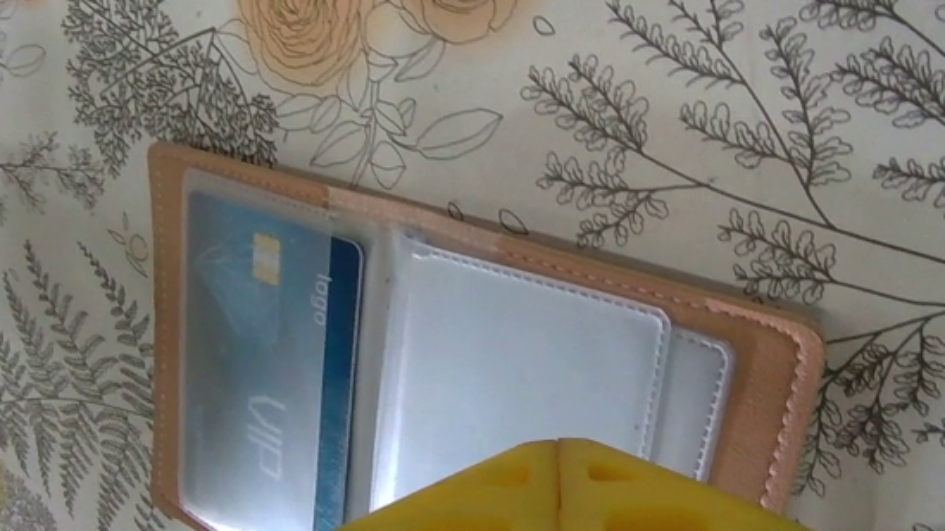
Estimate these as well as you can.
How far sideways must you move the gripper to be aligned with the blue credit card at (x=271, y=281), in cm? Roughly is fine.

left 7 cm

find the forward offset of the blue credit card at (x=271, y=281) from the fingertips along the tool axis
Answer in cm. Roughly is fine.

7 cm

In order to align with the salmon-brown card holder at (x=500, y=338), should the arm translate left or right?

left

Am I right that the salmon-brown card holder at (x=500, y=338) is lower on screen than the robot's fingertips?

no

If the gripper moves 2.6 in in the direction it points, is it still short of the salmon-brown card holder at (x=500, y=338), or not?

no

